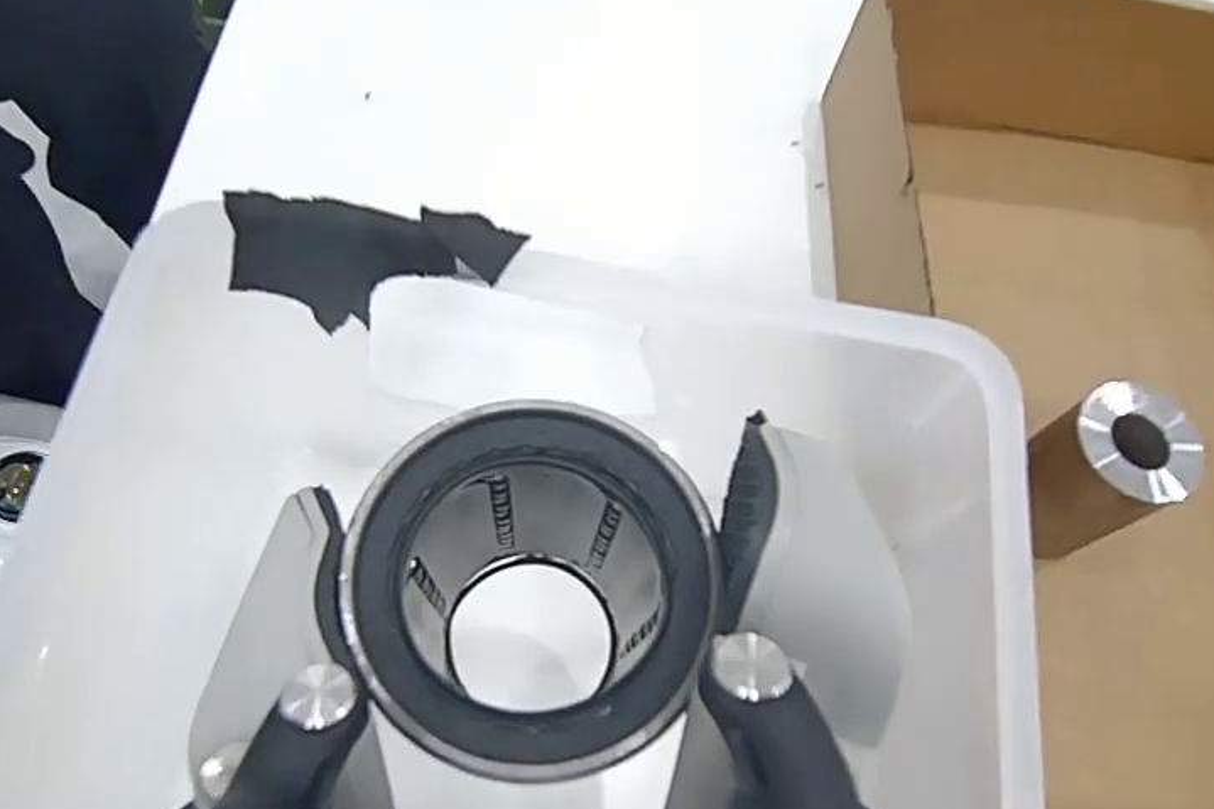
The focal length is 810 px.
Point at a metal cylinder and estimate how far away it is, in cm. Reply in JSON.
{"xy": [1113, 456], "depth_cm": 21.7}
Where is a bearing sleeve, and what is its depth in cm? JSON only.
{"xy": [532, 438], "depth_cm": 11.3}
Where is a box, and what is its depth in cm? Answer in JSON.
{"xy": [1094, 260], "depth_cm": 30.7}
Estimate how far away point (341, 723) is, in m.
0.09
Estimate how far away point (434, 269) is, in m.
0.18
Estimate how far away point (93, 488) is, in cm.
17.0
